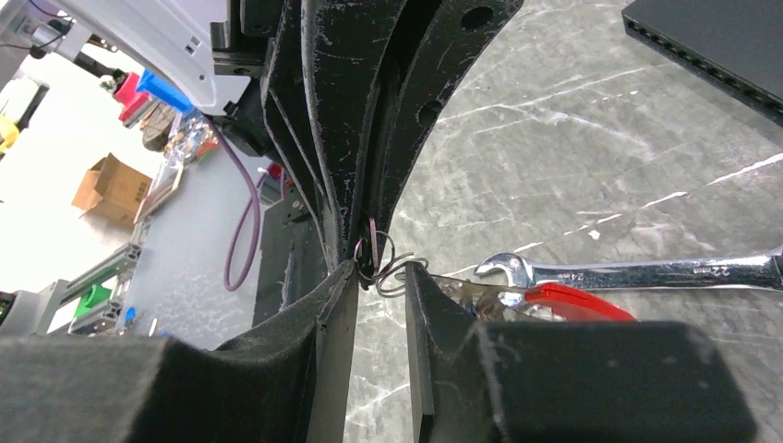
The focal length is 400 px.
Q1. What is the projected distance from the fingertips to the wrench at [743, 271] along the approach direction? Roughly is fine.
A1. about 4 centimetres

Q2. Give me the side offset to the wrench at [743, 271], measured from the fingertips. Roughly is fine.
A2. 20 centimetres right

